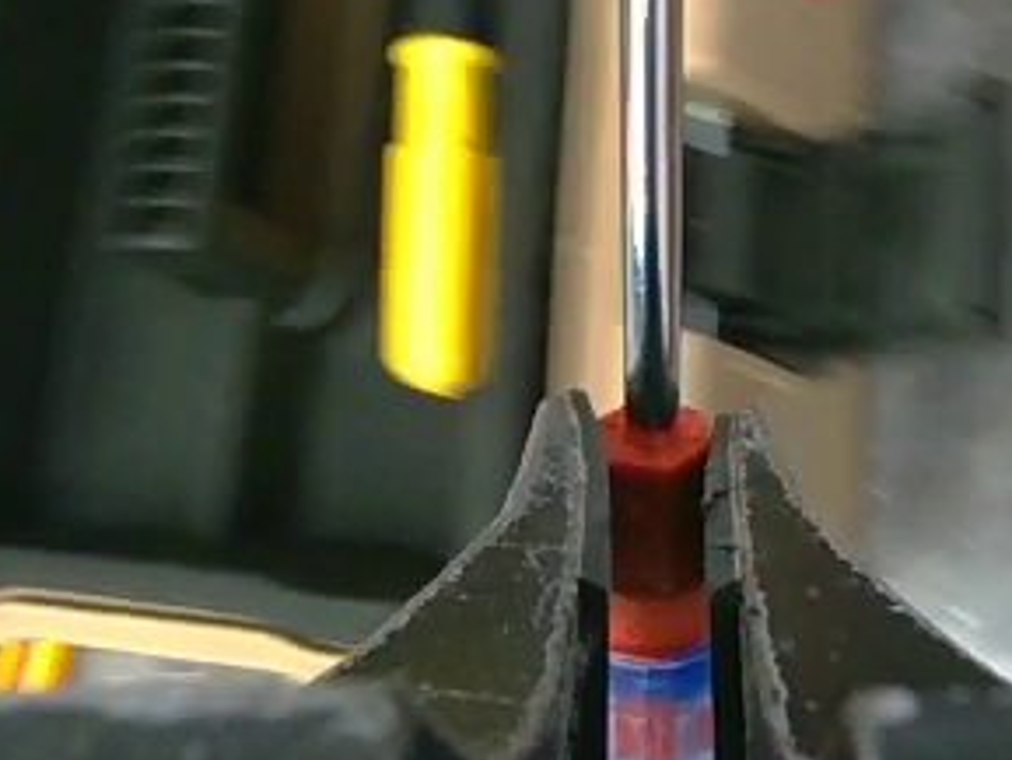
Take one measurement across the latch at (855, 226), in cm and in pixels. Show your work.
Actual size ≈ 4.5 cm
Edges: (848, 133), (865, 350)
Apparent size = √((865 − 848)² + (350 − 133)²) = 218 px
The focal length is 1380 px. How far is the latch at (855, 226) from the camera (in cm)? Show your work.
Distance from the camera = focal length × actual size / apparent size = 1380 × 4.5 / 218 = 28.5 cm
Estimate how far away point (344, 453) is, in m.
0.33
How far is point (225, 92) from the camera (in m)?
0.30
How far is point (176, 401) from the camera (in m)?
0.36
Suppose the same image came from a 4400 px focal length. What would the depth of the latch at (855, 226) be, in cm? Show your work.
Distance from the camera = focal length × actual size / apparent size = 4400 × 4.5 / 218 = 90.8 cm
